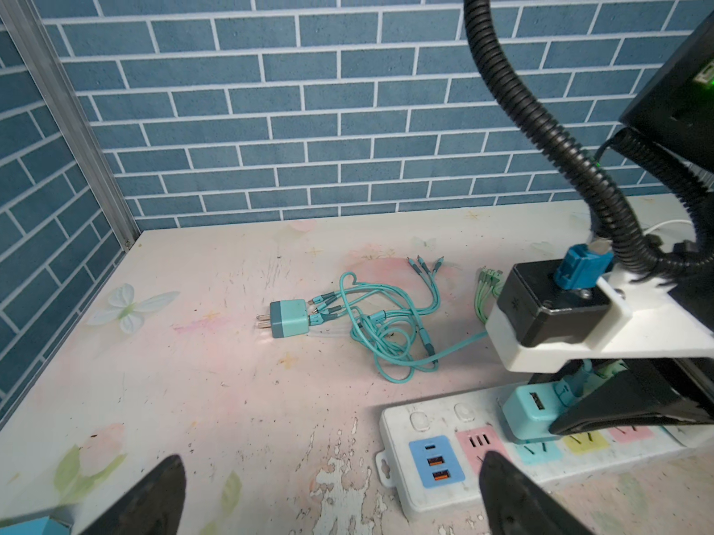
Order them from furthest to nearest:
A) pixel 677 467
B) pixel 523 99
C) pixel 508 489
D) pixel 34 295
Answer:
pixel 34 295 > pixel 677 467 > pixel 523 99 > pixel 508 489

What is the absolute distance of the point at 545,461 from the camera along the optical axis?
23.7cm

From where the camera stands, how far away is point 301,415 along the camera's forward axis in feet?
0.95

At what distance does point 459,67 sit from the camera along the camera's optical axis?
1.802 ft

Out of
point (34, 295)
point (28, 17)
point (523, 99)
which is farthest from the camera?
point (28, 17)

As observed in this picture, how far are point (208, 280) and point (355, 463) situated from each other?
33.4 cm

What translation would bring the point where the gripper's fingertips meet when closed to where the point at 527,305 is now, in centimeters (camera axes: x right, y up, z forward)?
(8.1, 4.3, 4.5)

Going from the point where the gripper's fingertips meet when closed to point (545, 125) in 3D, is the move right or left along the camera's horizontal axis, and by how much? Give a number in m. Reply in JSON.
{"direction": "right", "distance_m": 0.078}

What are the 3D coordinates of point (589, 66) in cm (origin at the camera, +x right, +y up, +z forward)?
(39.4, 32.0, 58.7)

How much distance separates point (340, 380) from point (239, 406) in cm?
10.9

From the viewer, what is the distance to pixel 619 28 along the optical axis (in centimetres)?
56.4

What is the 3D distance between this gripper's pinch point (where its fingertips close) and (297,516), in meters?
0.19

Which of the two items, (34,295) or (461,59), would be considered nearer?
(34,295)

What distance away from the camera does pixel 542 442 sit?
0.814 ft

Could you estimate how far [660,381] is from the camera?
0.15 meters

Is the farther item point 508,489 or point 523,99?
point 523,99

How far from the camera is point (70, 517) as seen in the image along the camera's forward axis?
0.695 ft

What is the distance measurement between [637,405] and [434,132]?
53.2 cm

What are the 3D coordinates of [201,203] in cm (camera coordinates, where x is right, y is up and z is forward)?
(-32.0, 11.9, 59.5)

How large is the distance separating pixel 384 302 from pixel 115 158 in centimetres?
54.1

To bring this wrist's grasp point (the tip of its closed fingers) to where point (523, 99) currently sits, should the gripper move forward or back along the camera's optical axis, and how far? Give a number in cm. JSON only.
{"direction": "forward", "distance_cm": 3.4}

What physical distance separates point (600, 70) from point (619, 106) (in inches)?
3.46

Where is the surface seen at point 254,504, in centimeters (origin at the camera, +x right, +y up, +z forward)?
(-8.5, -18.5, 22.9)

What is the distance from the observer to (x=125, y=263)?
0.48 m

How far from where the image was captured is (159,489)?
7.0cm

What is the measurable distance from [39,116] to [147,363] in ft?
1.31
